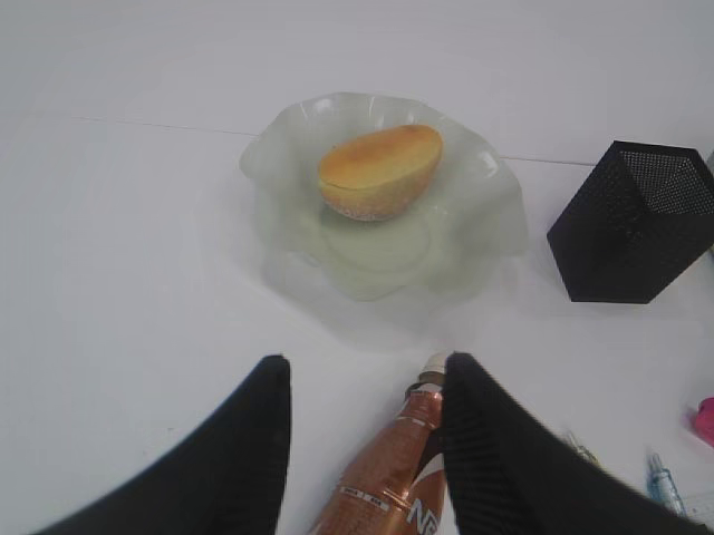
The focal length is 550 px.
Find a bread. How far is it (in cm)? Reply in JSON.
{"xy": [373, 175], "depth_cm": 40.5}
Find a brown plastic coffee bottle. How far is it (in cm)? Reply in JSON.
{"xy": [391, 489], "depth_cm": 26.9}
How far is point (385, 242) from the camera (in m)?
0.44
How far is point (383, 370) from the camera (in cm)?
37.3
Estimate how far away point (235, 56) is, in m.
0.57
